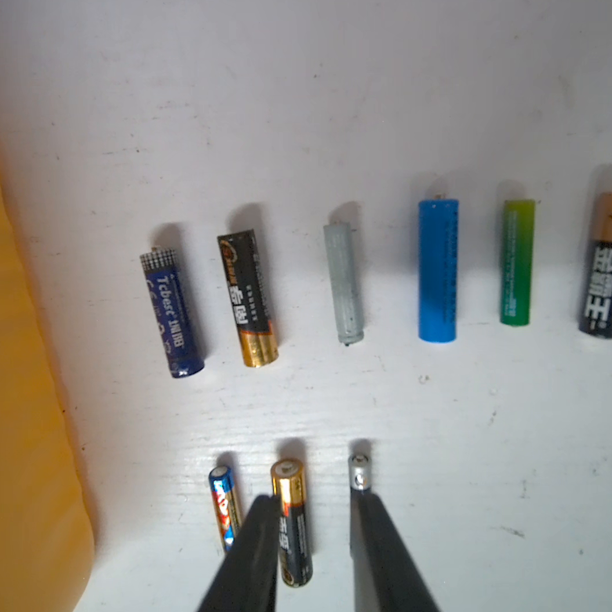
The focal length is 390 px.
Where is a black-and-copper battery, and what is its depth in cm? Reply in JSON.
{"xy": [238, 245], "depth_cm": 14.2}
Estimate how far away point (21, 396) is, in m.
0.144
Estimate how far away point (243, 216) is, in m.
0.152
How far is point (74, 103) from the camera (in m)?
0.149
